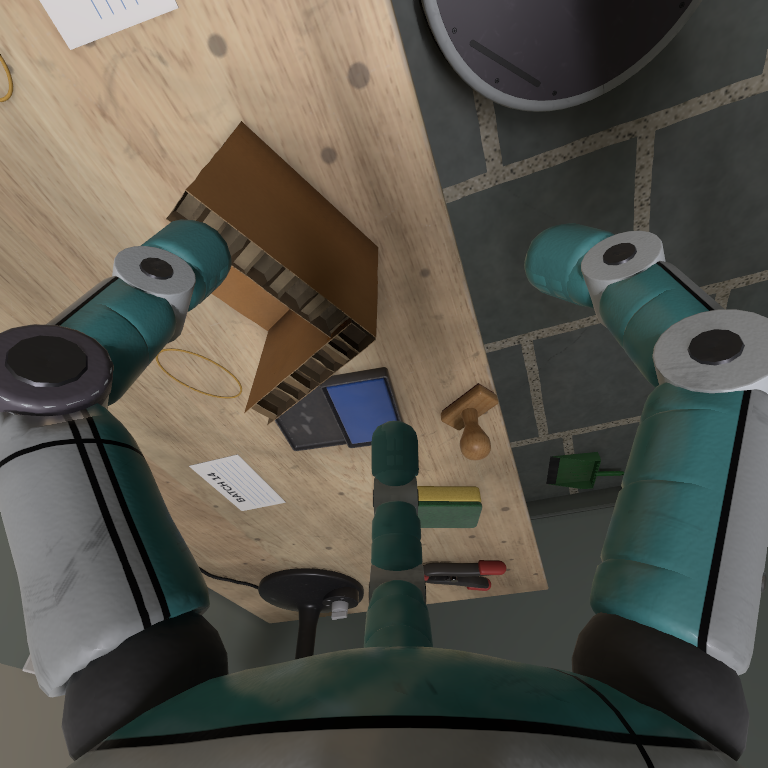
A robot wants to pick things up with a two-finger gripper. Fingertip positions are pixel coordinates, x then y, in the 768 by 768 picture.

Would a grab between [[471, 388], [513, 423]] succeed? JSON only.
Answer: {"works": false, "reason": "misses"}

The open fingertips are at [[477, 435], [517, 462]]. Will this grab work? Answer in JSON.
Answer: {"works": false, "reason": "finger_hits_object"}

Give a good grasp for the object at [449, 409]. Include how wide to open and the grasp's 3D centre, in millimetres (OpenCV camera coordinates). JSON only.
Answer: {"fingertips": [[454, 449], [496, 413]], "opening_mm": 70, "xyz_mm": [95, 51, 462]}

